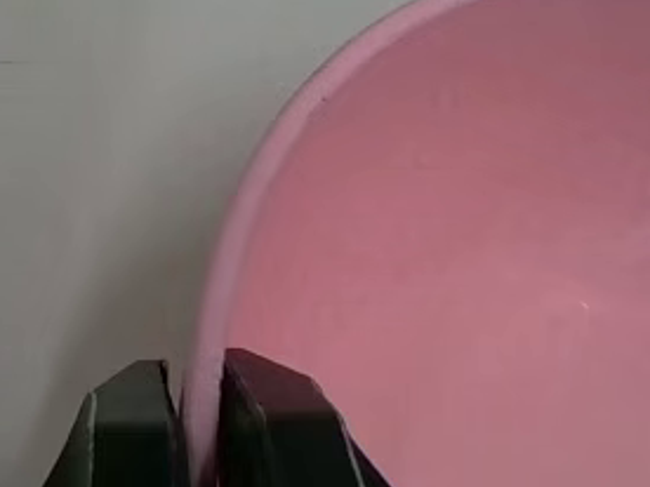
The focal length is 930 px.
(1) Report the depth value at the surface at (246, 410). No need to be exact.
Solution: 0.08 m
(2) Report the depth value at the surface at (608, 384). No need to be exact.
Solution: 0.15 m
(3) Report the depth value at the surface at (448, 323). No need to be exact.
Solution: 0.14 m
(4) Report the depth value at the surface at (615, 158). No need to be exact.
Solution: 0.14 m
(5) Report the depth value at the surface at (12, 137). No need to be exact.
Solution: 0.16 m
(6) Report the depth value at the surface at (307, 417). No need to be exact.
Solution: 0.08 m
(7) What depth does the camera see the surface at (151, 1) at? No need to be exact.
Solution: 0.19 m
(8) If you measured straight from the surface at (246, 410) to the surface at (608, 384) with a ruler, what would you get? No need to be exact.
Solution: 0.09 m
